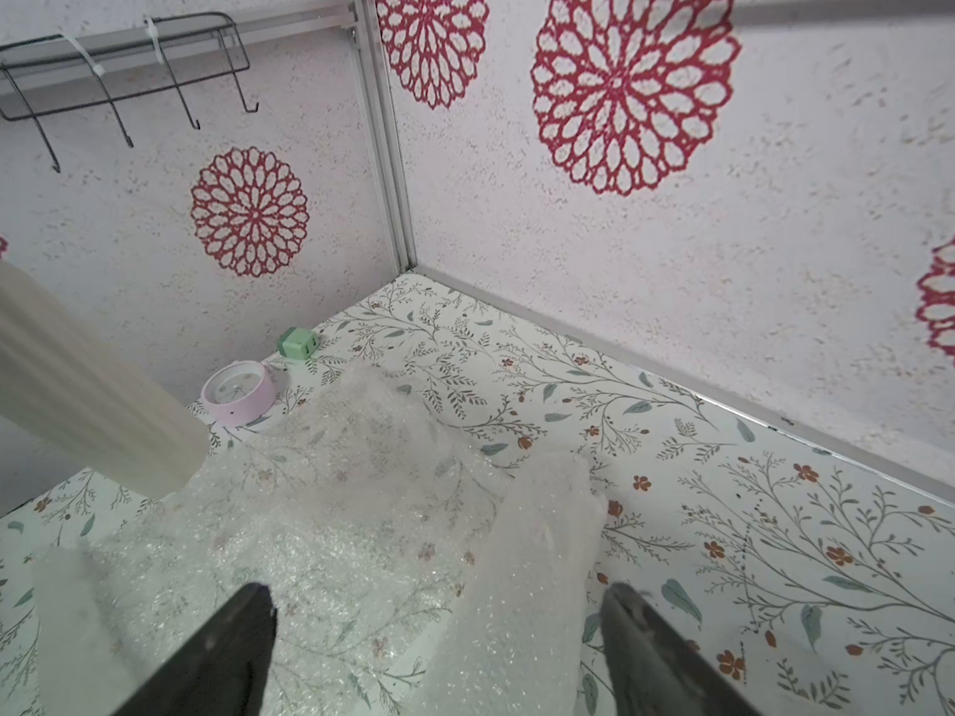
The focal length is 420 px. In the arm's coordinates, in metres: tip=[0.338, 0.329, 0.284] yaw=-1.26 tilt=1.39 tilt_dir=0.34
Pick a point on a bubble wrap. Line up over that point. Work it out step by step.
Bubble wrap: pixel (360, 510)
Spot straight below the gripper: below the image
Offset right in the image ≈ -0.121 m
Offset up in the image ≈ 0.214 m
Image right, in the arm's axes = (cos(yaw), sin(yaw)) = (cos(-1.26), sin(-1.26)) = (0.306, -0.952)
Image up, in the arm's axes = (-sin(yaw), cos(yaw)) = (0.952, 0.306)
Move = offset right × image right + offset up × image up = -0.121 × (0.306, -0.952) + 0.214 × (0.952, 0.306) = (0.167, 0.181) m
Goal = tip + move = (0.338, 0.329) + (0.167, 0.181) = (0.505, 0.510) m
Distance to move = √(0.167² + 0.181²) = 0.246 m
Lined up to begin with (within 0.02 m)? 0.246 ≥ 0.02, so no
